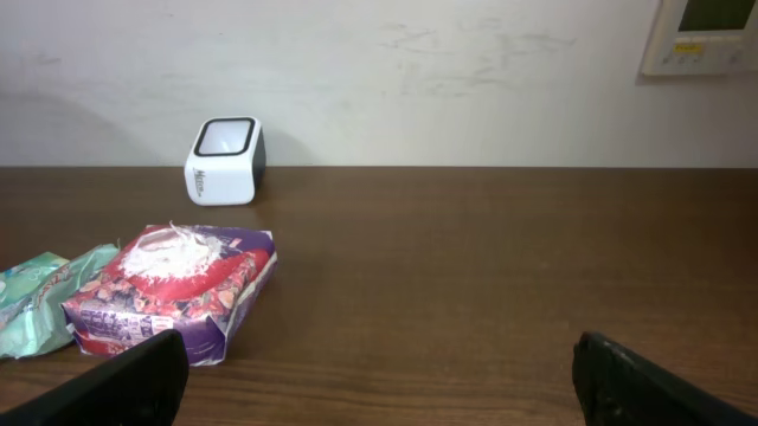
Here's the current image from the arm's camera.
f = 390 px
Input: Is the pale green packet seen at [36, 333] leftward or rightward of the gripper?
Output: left
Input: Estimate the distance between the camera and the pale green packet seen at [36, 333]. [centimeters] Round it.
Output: 28 cm
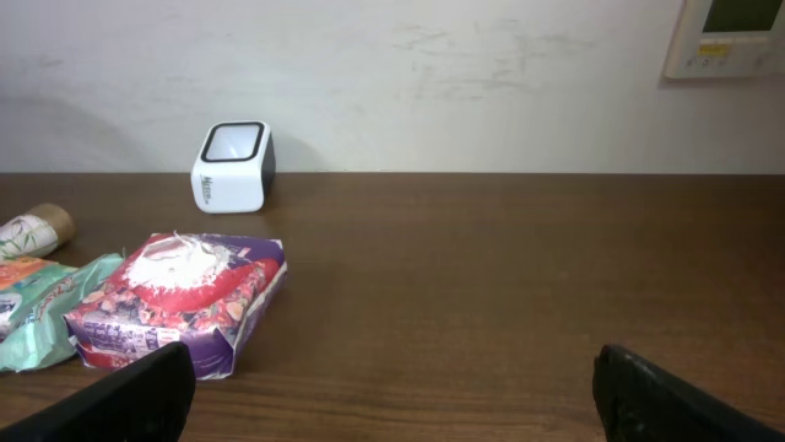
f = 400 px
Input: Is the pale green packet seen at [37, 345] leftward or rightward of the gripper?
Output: left
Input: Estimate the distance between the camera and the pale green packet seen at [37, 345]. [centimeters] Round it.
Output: 28 cm
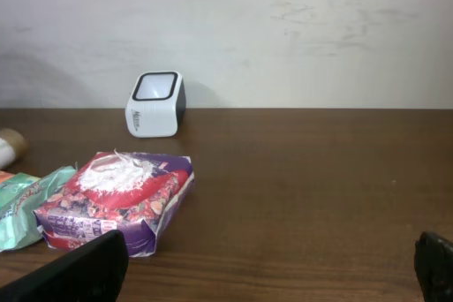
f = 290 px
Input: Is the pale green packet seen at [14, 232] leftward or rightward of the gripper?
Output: left
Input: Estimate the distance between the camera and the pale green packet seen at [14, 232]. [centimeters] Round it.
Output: 28 cm
